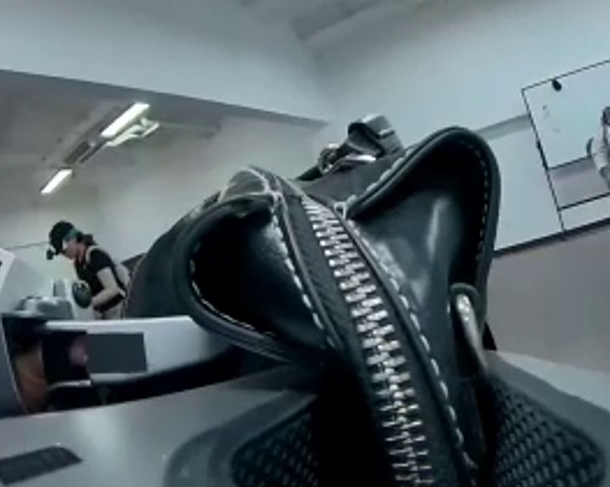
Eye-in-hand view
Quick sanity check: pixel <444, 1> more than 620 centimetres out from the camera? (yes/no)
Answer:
no
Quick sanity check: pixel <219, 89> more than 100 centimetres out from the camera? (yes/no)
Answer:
yes
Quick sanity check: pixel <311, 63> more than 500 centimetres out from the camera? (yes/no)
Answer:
no
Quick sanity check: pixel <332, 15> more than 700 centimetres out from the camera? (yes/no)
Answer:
no
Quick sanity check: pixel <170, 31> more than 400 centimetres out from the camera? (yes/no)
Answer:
no
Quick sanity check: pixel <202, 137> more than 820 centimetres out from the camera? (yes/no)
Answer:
no
